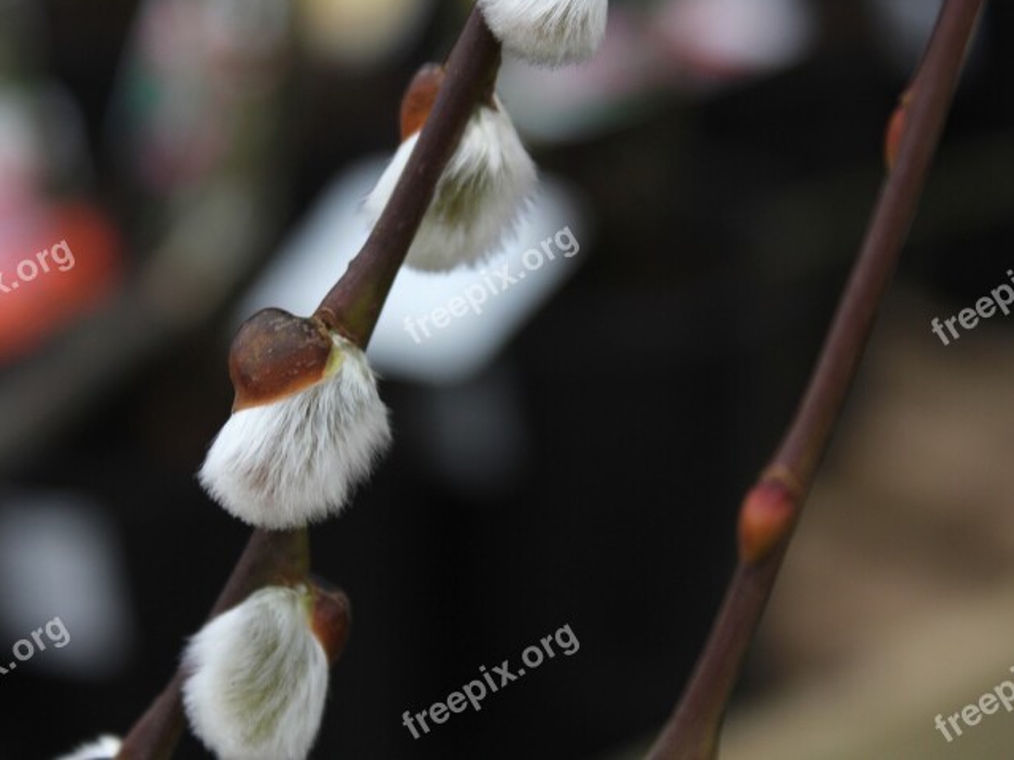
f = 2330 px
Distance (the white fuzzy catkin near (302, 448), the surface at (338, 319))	1 centimetre
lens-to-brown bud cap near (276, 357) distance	15 centimetres
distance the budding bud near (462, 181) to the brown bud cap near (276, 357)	2 centimetres
